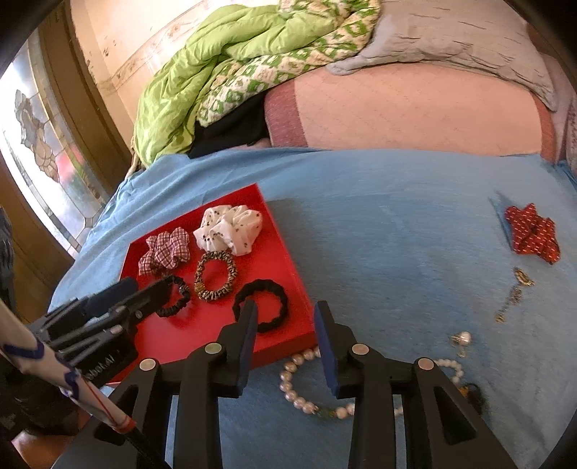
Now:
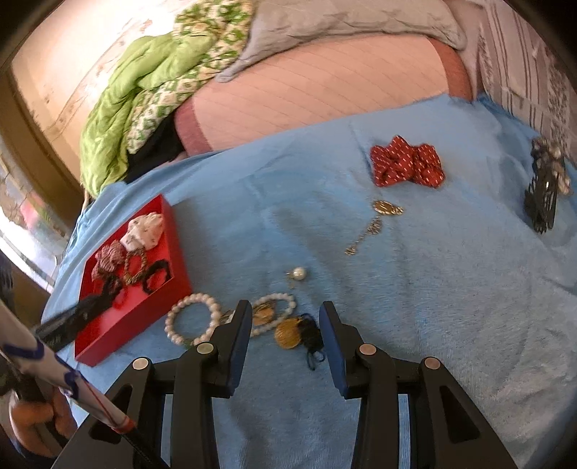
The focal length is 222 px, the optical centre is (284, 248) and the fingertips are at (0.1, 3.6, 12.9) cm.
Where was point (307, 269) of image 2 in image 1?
[472, 334]
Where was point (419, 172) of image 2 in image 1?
[547, 248]
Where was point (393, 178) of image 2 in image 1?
[531, 249]
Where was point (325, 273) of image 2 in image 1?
[485, 341]
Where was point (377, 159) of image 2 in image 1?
[516, 223]
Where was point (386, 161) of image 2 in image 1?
[524, 228]
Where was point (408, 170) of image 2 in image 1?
[542, 245]
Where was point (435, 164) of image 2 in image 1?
[557, 243]
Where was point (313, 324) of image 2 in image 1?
[480, 396]
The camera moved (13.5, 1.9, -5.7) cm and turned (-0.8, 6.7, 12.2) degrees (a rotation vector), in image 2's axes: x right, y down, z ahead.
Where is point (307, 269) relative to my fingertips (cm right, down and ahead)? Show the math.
In image 1: (472, 334)
Lens distortion: too large to triangulate
Estimated depth ≈ 20.6 cm
Right of the camera = (x − centre x) × depth / focal length = (307 − 284) × 20.6 / 222 = 2.1 cm
Down from the camera = (y − centre y) × depth / focal length = (269 − 248) × 20.6 / 222 = 1.9 cm
Offset = (right, down, depth) − fingertips = (2.1, 1.9, 20.6) − (0.1, 3.6, 12.9) = (2.0, -1.7, 7.7) cm
Between the fingers? no
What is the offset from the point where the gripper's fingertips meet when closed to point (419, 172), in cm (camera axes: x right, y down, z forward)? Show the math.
In image 1: (547, 248)
Lens distortion: too large to triangulate
Estimated depth ≈ 20.0 cm
Right of the camera ≈ 14.8 cm
Down from the camera ≈ -8.4 cm
Offset = (right, down, depth) − fingertips = (14.8, -8.4, 20.0) − (0.1, 3.6, 12.9) = (14.7, -12.0, 7.1) cm
Between the fingers? no
